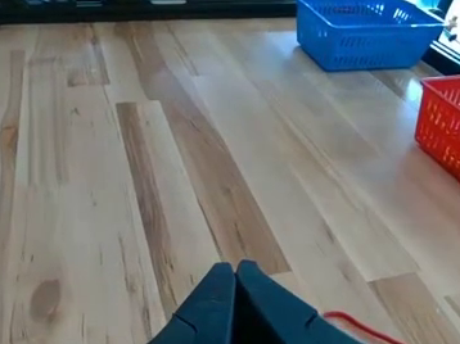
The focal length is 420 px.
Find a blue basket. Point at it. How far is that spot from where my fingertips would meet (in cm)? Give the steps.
Where the fingertips would meet: at (239, 279), depth ≈ 10.9 cm
Blue basket: at (362, 32), depth ≈ 46.3 cm
Ahead = object depth - fingertip depth = 46.3 - 10.9 = 35.4 cm
Right of the fingertips ≈ 17.2 cm
Down from the fingertips ≈ -21.5 cm
Straight-line distance = √(ahead² + right² + down²) = √(35.4² + 17.2² + (-21.5)²) = 44.8 cm
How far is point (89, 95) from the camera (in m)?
0.419
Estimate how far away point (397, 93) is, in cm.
47.2
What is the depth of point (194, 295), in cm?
8.3
